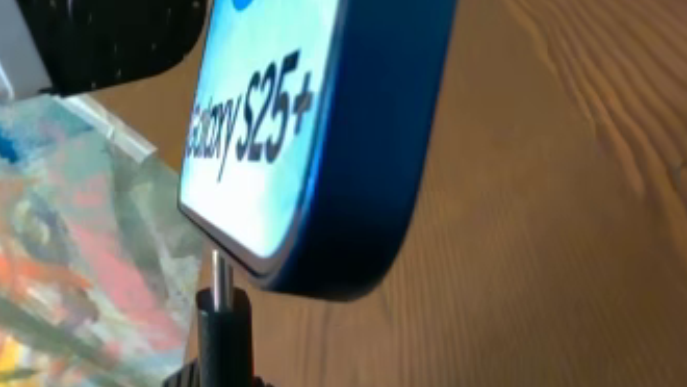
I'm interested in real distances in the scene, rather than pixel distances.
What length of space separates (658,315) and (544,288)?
0.234 feet

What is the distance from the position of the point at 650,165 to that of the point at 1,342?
109.7 cm

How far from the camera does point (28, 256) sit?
3.390 feet

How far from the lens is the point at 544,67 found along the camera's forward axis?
572 millimetres

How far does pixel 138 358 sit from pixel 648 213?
0.962 m

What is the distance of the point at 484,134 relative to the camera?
572 mm

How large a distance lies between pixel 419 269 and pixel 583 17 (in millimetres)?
241

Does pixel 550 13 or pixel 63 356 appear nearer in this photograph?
pixel 550 13

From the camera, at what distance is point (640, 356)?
36.0cm

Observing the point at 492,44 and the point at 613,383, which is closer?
the point at 613,383

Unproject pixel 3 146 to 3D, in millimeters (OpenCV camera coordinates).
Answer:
(-498, -70, 920)

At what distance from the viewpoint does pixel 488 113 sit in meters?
0.586

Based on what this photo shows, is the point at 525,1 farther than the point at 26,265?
No

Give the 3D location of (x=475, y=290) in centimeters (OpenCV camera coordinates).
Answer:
(8.4, 6.4, 46.9)

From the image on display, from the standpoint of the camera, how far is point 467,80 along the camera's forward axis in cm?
64.5

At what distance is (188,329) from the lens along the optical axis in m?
1.129

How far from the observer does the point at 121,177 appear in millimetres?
962

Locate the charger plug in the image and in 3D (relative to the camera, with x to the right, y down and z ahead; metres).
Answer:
(219, 344), at (-0.015, 0.019, 0.083)
